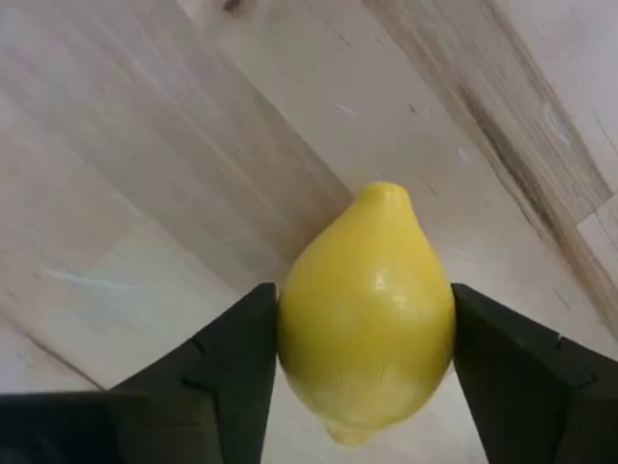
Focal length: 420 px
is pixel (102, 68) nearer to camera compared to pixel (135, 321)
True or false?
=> True
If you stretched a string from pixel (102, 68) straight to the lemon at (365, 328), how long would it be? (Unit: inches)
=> 3.5 in
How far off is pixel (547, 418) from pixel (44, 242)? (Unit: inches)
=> 4.9 in
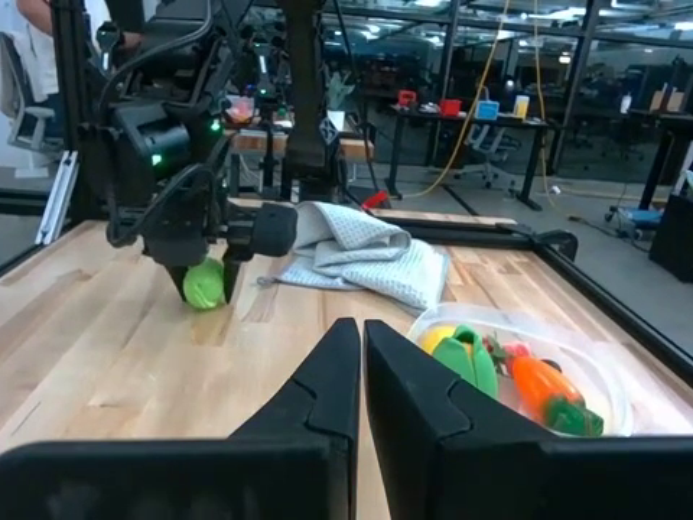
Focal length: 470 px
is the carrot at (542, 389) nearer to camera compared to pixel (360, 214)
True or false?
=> True
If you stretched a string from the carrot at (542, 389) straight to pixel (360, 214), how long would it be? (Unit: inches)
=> 13.6 in
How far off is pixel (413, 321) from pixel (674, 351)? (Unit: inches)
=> 10.3 in
